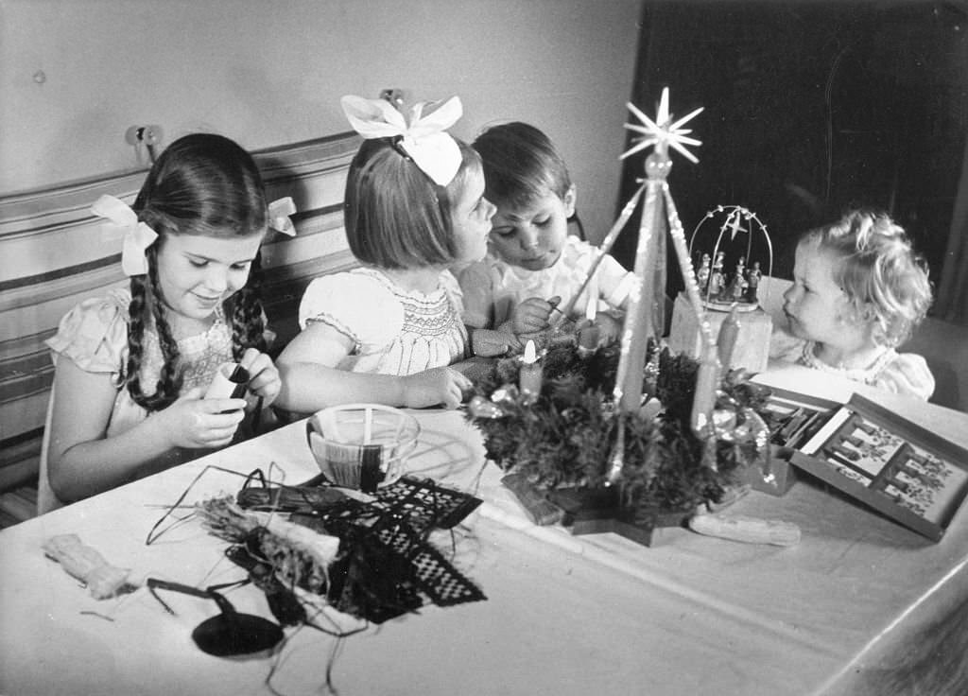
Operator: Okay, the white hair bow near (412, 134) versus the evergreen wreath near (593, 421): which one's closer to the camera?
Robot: The evergreen wreath is nearer the lens.
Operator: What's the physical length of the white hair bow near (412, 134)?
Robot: My estimate is 19 cm.
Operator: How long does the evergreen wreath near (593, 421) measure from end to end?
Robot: around 34 cm
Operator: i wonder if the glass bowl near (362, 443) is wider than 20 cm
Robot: no
